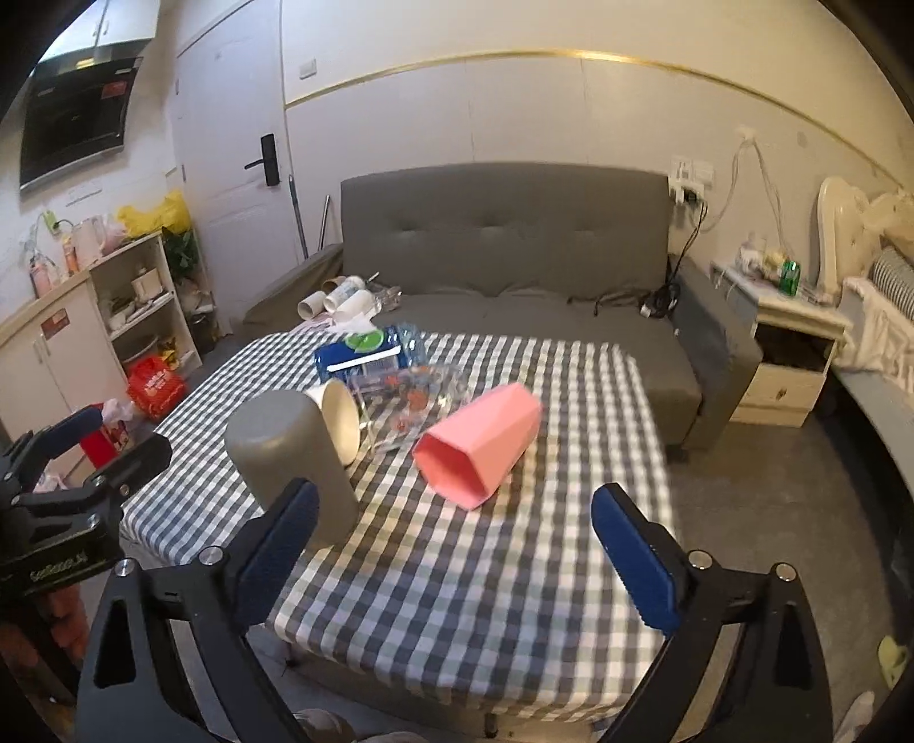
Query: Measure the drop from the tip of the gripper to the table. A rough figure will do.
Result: The tips are 12 cm up.
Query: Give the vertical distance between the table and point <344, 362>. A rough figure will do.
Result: Its height is 6 cm.
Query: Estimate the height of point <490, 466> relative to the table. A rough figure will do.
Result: Its height is 4 cm.
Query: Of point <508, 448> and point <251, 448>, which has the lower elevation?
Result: It's point <508, 448>.
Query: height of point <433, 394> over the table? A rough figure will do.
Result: It's 5 cm up.
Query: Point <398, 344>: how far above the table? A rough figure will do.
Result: Its height is 6 cm.
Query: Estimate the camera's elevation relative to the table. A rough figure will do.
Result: It's 22 cm up.
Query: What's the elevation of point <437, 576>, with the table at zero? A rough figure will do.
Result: Its height is 0 cm.
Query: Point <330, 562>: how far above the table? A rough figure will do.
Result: Its height is 0 cm.
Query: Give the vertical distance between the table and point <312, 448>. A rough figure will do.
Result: Its height is 8 cm.
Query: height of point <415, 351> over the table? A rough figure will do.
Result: Its height is 5 cm.
